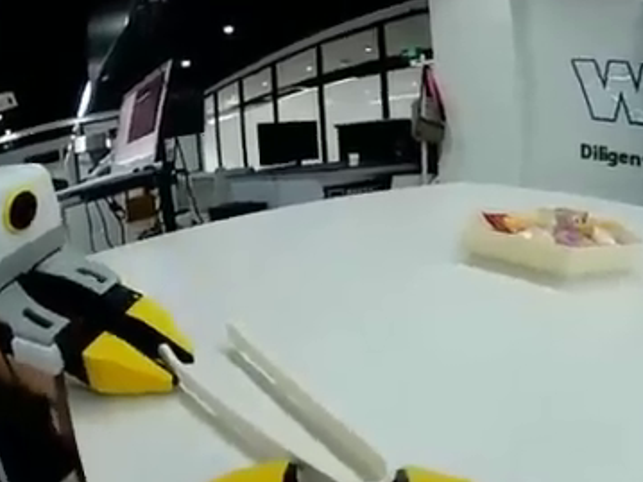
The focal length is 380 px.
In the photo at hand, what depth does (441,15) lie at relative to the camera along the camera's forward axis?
7.966 ft

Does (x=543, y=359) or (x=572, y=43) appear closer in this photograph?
(x=543, y=359)

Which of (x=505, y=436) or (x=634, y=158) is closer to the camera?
(x=505, y=436)

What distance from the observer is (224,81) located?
5.611 metres

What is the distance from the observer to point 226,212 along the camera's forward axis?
277.5cm

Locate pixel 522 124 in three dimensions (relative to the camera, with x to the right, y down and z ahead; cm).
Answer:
(133.5, -83.7, 223.1)

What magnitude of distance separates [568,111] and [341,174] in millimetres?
1672

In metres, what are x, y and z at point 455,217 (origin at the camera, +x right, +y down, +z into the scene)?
(0.224, -0.043, 0.607)

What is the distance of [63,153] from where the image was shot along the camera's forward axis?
180.78 inches

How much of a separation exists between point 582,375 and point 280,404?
0.160 meters

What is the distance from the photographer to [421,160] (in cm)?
274.8

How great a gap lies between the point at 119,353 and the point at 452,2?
3070mm

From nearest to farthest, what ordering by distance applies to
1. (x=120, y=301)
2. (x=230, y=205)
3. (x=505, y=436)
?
(x=505, y=436) < (x=120, y=301) < (x=230, y=205)

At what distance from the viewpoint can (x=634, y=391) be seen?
0.134 metres

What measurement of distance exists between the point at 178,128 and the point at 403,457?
275.1cm

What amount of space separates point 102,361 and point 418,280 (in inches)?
9.94

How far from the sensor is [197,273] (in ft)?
1.280

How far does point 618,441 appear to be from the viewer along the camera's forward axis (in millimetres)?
106

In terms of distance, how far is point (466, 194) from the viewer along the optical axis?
90.3 cm

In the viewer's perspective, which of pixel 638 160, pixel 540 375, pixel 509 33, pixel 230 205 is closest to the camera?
pixel 540 375

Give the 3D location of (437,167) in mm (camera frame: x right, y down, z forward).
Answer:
(876, -578, 2759)

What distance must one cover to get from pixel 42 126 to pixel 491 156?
578.5cm

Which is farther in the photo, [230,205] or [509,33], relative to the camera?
[230,205]
